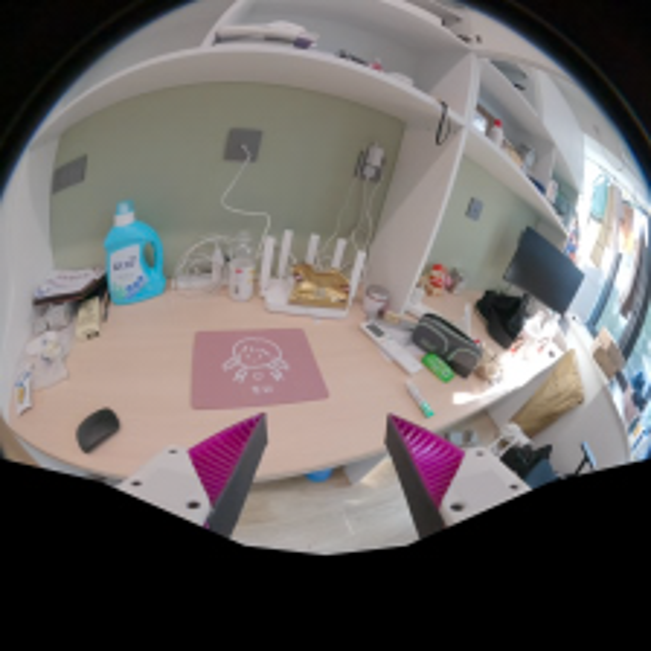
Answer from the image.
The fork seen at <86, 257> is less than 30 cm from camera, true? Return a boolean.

I can't see the fork here.

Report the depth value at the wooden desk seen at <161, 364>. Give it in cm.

About 43.0 cm

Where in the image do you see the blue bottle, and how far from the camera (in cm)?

<132, 257>, 47.7 cm

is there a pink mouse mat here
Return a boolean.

True

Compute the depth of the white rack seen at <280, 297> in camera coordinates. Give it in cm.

About 66.1 cm

